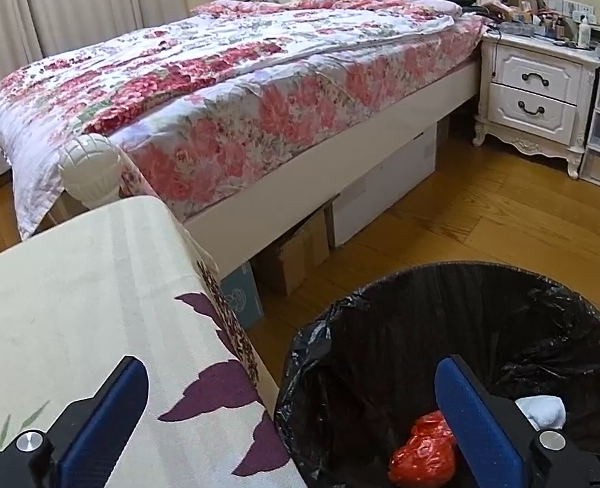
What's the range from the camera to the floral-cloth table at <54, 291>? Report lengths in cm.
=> 23.1 centimetres.
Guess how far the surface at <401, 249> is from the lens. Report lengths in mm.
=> 1170 millimetres.
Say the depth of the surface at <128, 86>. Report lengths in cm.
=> 61.7 centimetres.
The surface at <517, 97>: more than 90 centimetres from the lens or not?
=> Yes.
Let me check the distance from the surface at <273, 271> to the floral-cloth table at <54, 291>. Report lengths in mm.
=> 788 millimetres.
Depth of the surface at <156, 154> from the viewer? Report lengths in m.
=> 0.568 metres.
